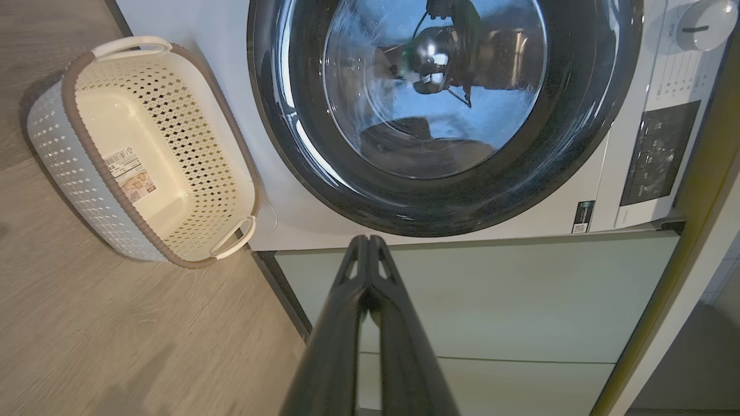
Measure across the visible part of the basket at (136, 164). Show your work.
Real span: about 24.6 cm
Endpoints: (71, 201), (231, 113)
Span in pixels = sqrt((231 - 71)^2 + (201 - 113)^2) = 183 px
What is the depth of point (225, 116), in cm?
47.1
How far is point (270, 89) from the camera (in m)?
0.411
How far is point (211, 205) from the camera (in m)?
0.532
